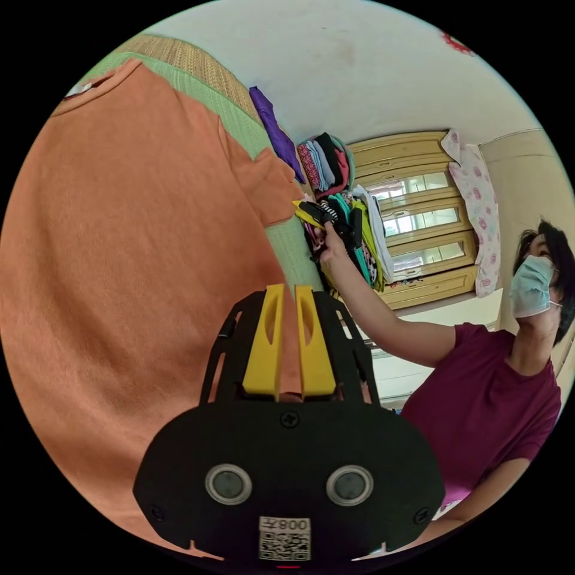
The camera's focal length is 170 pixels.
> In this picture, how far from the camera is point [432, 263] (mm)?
~1592 mm
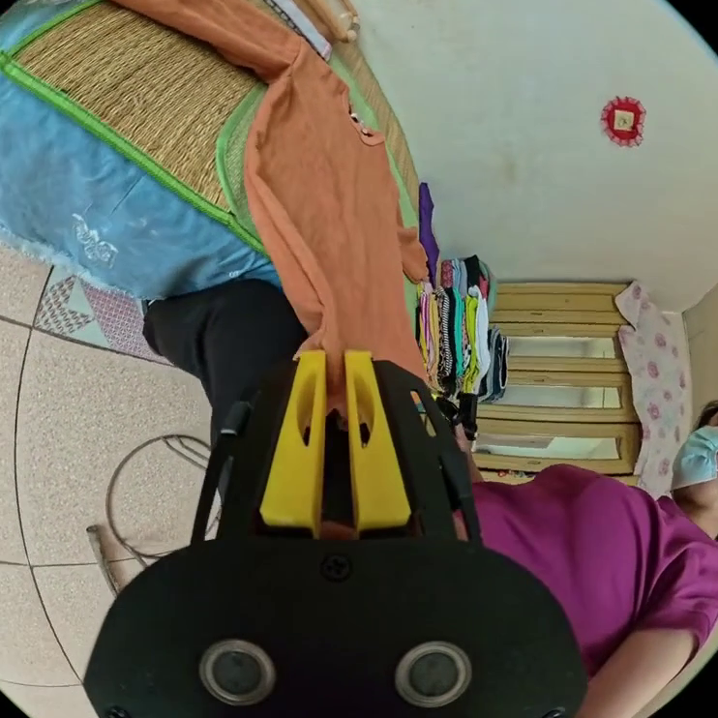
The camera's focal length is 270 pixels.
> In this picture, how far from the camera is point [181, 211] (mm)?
~260 mm
